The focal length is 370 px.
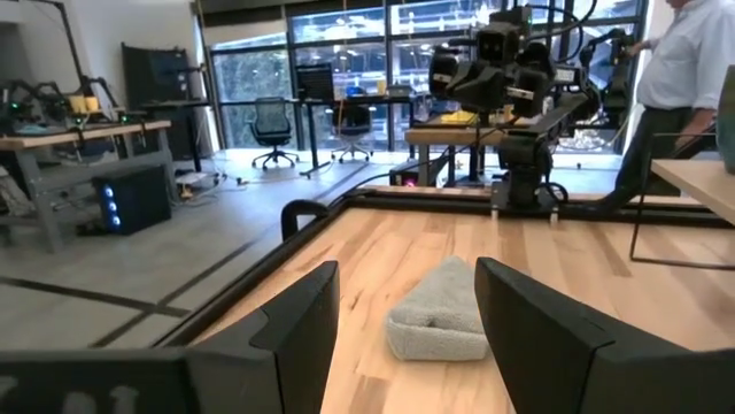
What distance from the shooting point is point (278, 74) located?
15.067ft

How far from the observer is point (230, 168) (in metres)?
4.45

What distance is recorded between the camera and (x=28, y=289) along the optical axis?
6.494 ft

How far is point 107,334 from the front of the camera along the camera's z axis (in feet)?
5.25

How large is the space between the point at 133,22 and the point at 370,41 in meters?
2.54

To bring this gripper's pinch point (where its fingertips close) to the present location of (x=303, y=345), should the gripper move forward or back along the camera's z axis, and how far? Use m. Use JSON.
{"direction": "back", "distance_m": 0.039}

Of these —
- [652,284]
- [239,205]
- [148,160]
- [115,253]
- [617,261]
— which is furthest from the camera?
[239,205]

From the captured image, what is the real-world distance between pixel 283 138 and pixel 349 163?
0.82m

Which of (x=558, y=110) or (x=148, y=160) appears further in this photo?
(x=148, y=160)

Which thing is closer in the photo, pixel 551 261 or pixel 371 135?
pixel 551 261

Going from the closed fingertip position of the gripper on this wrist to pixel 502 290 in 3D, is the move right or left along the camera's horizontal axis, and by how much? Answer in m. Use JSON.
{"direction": "right", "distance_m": 0.021}

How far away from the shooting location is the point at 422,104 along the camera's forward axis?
3629mm

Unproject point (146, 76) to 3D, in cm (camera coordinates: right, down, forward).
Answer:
(-215.2, -128.2, 352.5)

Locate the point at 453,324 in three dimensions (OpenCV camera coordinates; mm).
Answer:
(80, 112, 364)

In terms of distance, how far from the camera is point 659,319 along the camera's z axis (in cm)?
40.6

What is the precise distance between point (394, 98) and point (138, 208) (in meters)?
2.45

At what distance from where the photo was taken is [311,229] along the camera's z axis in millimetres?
671

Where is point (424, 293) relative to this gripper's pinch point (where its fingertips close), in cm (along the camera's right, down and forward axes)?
(5.2, 7.8, 32.4)

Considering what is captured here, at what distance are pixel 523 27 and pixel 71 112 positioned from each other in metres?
3.05

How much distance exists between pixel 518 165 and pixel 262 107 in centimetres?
396.7

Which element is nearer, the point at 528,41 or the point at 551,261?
the point at 551,261

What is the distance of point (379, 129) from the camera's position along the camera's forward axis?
4.16 m

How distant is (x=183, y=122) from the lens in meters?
3.60

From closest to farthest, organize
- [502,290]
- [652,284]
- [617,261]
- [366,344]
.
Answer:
[502,290] < [366,344] < [652,284] < [617,261]

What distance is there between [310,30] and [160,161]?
2.40 metres

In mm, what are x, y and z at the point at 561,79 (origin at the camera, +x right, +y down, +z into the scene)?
(366, -251, 711)

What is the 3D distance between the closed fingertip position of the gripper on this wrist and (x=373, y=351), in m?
0.30
